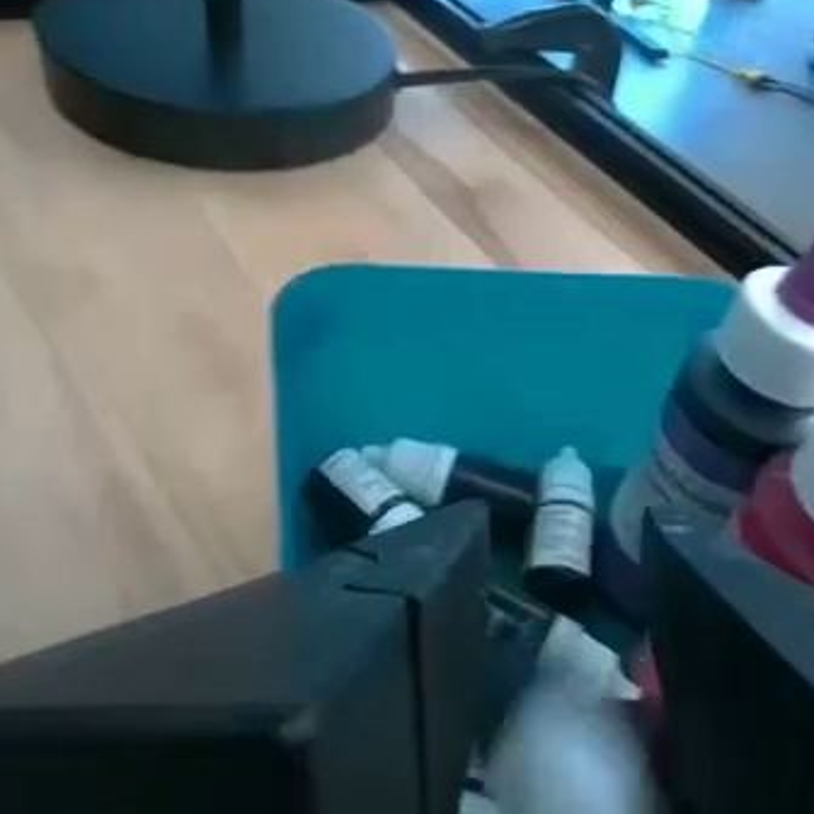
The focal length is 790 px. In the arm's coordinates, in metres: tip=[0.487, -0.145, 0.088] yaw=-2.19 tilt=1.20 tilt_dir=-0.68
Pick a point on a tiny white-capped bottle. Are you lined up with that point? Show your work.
Tiny white-capped bottle: pixel (553, 708)
Spot straight below the gripper: (501, 757)
Error right in the image ≈ 0.011 m
Error up in the image ≈ 0.012 m
Image right, in the arm's axes = (cos(yaw), sin(yaw)) = (cos(-2.19), sin(-2.19)) = (-0.580, -0.814)
Image up, in the arm's axes = (-sin(yaw), cos(yaw)) = (0.814, -0.580)
Move = error right * image right + error up * image up = 0.011 * (-0.580, -0.814) + 0.012 * (0.814, -0.580) = (0.003, -0.016) m
Target = tip + move = (0.487, -0.145) + (0.003, -0.016) = (0.490, -0.161) m
Length of the move = sqrt(0.003^2 + (-0.016)^2) = 0.016 m
Lined up (within 0.02 m)? 0.016 < 0.02, so yes
